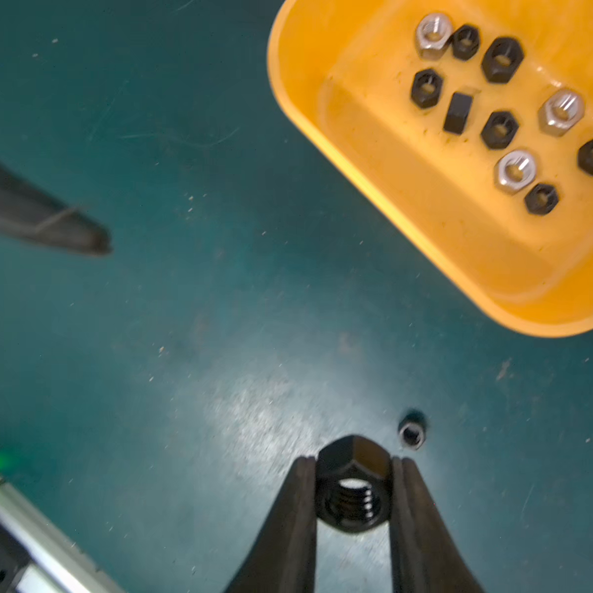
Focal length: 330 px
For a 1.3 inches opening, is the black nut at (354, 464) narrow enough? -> yep
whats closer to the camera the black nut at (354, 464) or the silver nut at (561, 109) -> the black nut
